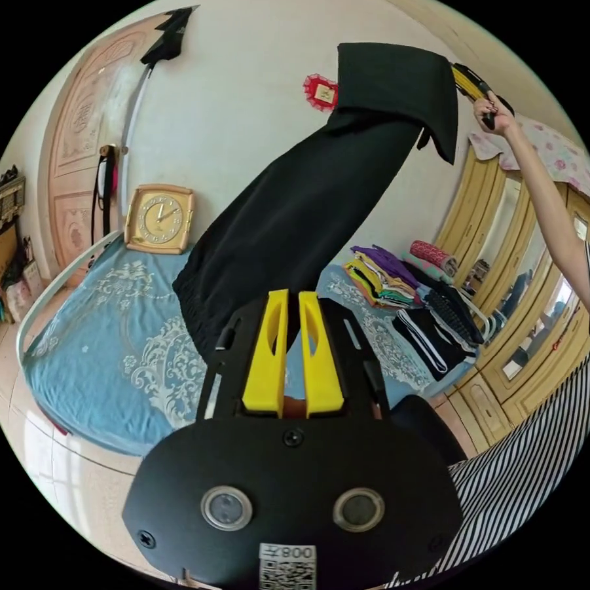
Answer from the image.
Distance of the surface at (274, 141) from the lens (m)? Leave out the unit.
0.828

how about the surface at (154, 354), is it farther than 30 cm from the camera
yes

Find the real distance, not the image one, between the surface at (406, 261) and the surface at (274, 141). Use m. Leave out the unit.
1.301

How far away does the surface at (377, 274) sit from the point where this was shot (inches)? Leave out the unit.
41.5

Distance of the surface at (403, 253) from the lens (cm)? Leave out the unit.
137.8

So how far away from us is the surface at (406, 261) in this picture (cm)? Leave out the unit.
134.5

